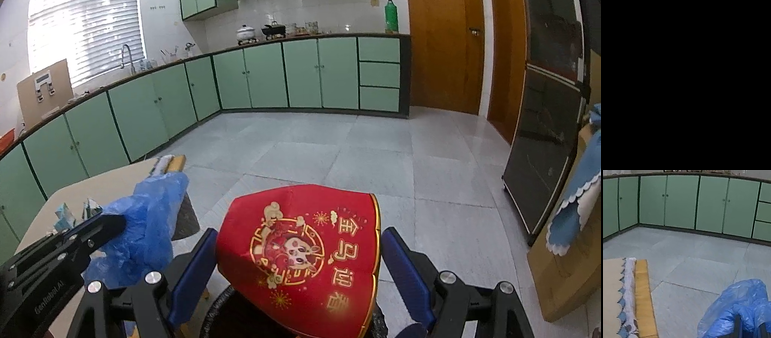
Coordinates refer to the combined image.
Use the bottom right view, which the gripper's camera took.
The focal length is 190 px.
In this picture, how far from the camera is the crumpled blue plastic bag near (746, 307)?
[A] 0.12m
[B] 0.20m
A

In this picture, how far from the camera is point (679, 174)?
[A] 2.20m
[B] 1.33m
A

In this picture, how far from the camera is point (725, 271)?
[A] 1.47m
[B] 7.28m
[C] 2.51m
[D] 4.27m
A

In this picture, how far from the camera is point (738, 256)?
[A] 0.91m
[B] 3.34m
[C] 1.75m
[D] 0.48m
C

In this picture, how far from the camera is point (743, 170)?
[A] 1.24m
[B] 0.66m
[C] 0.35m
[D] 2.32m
D

